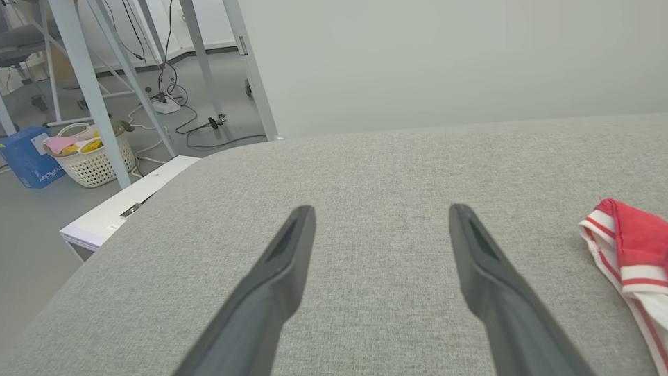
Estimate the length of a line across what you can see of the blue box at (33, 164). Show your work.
Physical size ≈ 23.4 cm
Opposite edges: (18, 131), (44, 187)
Size in pixels = √((44 − 18)² + (187 − 131)²) = 62 px
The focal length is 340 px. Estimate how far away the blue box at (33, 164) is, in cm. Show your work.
Depth = focal length × physical size / size in pixels = 340 × 23.4 / 62 = 128.3 cm
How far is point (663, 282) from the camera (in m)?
0.183
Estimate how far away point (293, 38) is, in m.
0.627
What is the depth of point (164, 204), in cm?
38.6
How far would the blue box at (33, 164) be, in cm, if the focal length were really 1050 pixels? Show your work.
Depth = focal length × physical size / size in pixels = 1050 × 23.4 / 62 = 396.3 cm
